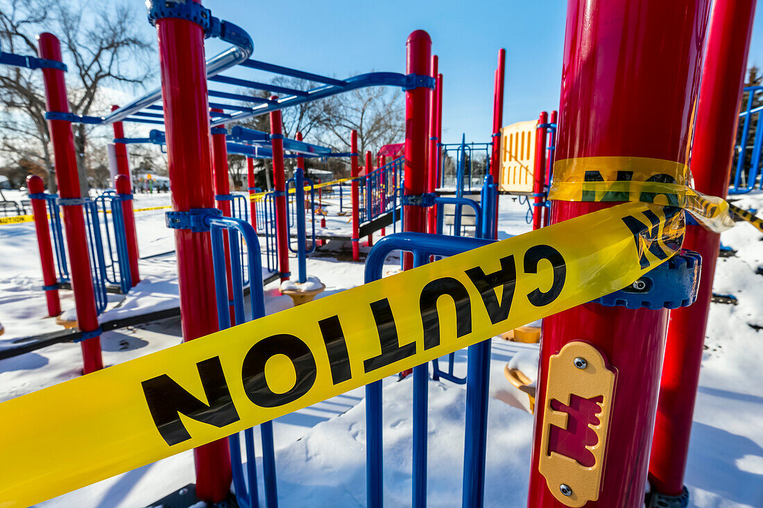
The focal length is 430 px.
(1) distance from the spot at (159, 424) to the blue plastic clamp @ (662, 285) in centimetres?
Solution: around 54.0 cm
(2) What's the camera depth reading for the spot at (478, 267) in centimetres?
Solution: around 46.2 cm
(3) What's farther from the viewpoint: the spot at (159, 424) or the blue plastic clamp @ (662, 285)?
Solution: the blue plastic clamp @ (662, 285)
(4) How far away does the spot at (39, 423) sit from the point where this was shot in centimetres?
Solution: around 39.0 cm
(5) depth from camera for the spot at (572, 378)
In centimetres, please.
Solution: around 49.9 cm
(6) If you measured straight from the spot at (39, 423) to the spot at (478, 267) with a ruler, what would you get in centimetres?
Solution: around 44.6 cm
